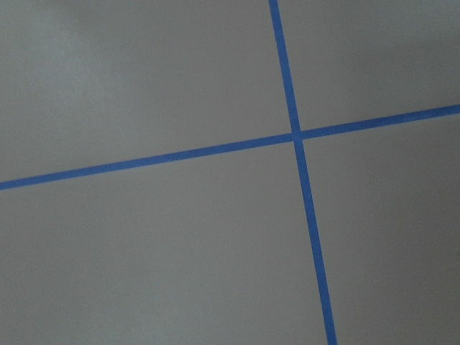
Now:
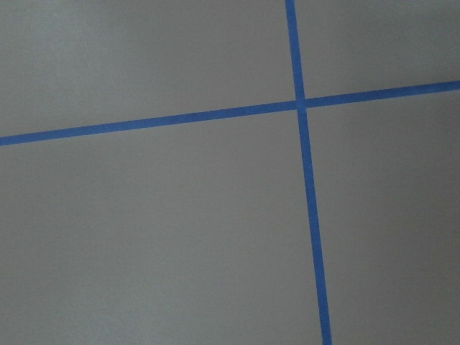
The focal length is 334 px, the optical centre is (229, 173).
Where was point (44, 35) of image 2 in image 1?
[52, 83]
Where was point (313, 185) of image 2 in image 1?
[313, 214]
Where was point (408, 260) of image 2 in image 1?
[415, 286]
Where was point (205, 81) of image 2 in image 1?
[204, 119]
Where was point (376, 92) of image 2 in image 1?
[371, 120]
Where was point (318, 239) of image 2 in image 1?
[322, 268]
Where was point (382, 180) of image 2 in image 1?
[382, 206]
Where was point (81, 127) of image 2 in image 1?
[88, 168]
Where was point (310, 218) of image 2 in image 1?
[313, 248]
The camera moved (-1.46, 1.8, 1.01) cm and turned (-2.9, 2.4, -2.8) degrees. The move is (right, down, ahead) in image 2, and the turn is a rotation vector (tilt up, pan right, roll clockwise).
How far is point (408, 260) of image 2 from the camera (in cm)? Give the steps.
Same point in image 1: (415, 286)
Lens distortion: small
Corrected for the turn = (415, 286) rotated by (2.9, -2.4, 2.8) degrees = (389, 273)
Disparity in x = 389 − 408 = -19 px
Pixels from centre = 389 − 229 = 160 px
Depth = (focal length × move right − pixels from centre × move ahead) ÷ disparity = (334 × (-1.46) − 160 × 1.01) ÷ (-19) = (-487.64 − 161.6) ÷ (-19) = -649.24 ÷ (-19) = 34.2 cm
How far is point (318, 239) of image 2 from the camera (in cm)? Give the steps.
Same point in image 1: (322, 268)
Lens distortion: small
Corrected for the turn = (322, 268) rotated by (2.9, -2.4, 2.8) degrees = (302, 253)
Disparity in x = 302 − 318 = -16 px
Pixels from centre = 302 − 229 = 73 px
Depth = (focal length × move right − pixels from centre × move ahead) ÷ disparity = (334 × (-1.46) − 73 × 1.01) ÷ (-16) = (-487.64 − 73.73) ÷ (-16) = -561.37 ÷ (-16) = 35.1 cm
